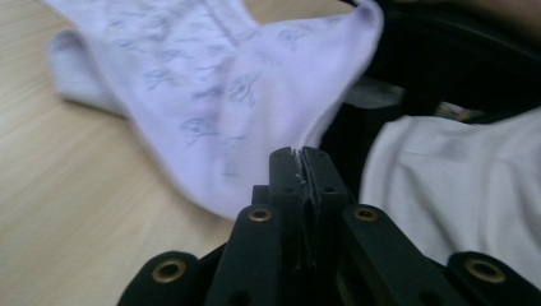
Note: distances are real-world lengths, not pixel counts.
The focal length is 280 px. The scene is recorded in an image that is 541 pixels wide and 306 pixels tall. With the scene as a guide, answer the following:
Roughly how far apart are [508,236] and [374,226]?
221 millimetres

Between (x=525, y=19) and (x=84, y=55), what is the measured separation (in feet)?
1.779

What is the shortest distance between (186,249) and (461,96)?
55.3 centimetres

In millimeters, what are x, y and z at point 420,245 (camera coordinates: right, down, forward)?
(123, 76, 223)

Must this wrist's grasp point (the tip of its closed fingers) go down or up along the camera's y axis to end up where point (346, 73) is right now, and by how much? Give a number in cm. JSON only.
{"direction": "up", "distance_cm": 5.5}

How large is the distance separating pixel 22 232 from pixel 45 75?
6.11 inches

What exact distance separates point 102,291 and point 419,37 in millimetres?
525

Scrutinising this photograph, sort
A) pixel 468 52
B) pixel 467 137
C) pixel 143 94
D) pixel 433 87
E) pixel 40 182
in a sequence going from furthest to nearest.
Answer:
pixel 433 87 → pixel 468 52 → pixel 467 137 → pixel 143 94 → pixel 40 182

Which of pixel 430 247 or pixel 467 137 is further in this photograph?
pixel 467 137

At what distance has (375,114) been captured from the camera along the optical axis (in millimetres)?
381

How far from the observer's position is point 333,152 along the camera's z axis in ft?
1.055

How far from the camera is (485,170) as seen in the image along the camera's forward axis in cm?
24.9

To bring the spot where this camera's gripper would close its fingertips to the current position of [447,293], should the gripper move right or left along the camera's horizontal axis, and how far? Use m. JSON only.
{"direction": "right", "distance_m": 0.019}

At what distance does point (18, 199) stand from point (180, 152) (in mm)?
99

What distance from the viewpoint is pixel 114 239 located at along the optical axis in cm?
16.2

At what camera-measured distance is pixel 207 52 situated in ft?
1.036

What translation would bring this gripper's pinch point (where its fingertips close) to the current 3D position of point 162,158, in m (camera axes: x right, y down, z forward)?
(-0.087, -0.002, 0.086)

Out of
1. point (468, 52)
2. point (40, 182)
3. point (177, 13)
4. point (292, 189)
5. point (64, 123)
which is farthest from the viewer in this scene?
point (468, 52)

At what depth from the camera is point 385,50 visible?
1.637 ft

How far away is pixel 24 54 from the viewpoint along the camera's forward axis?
25.6 cm

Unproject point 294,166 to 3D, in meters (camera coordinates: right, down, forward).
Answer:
(0.008, 0.005, 0.094)

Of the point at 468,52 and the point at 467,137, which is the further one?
the point at 468,52

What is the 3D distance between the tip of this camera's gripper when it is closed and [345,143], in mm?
236

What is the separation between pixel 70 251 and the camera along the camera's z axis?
152mm

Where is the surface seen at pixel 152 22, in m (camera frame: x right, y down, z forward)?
(-0.139, -0.156, 0.328)

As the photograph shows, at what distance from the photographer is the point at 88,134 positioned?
0.686ft

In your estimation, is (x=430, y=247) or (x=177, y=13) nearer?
(x=430, y=247)
